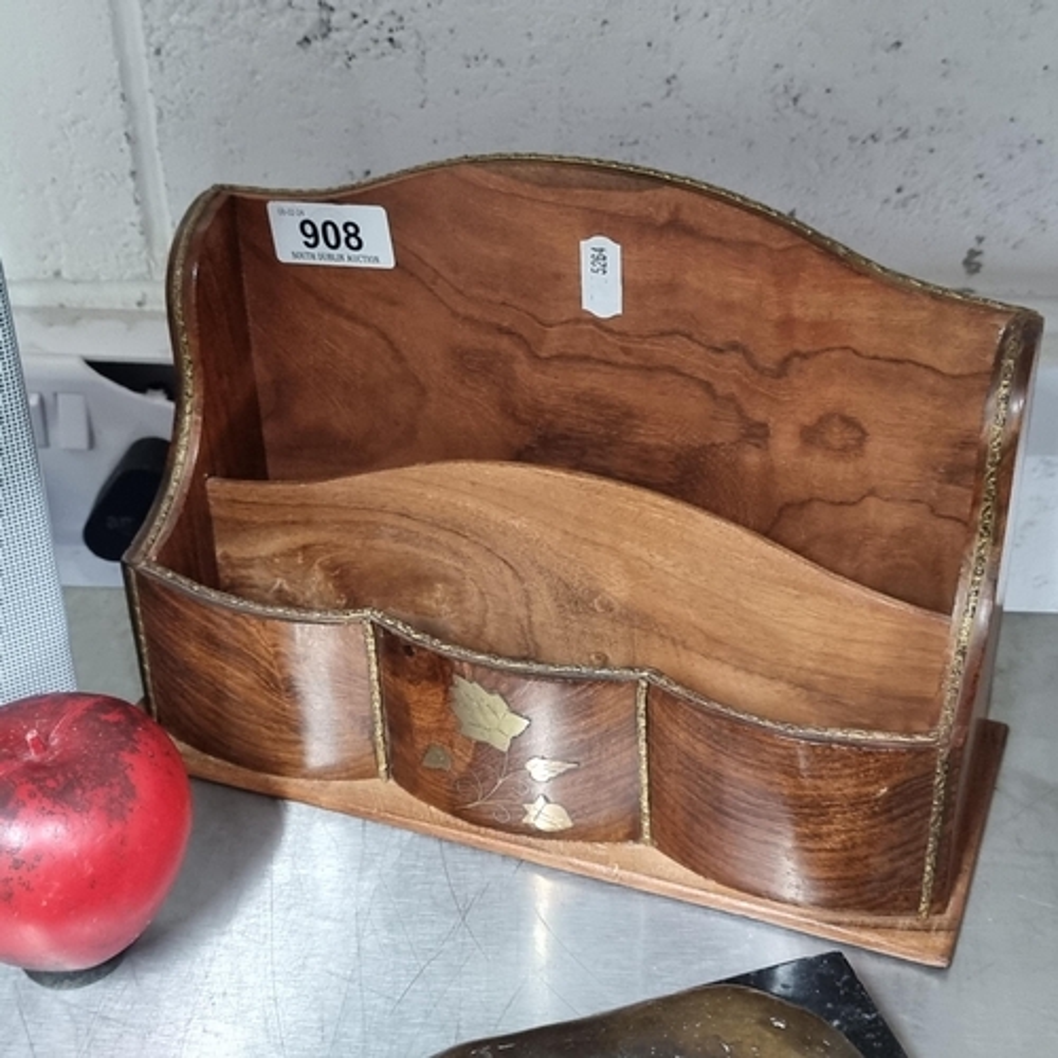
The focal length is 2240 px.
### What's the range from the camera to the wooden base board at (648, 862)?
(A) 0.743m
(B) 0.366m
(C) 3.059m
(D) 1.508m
A

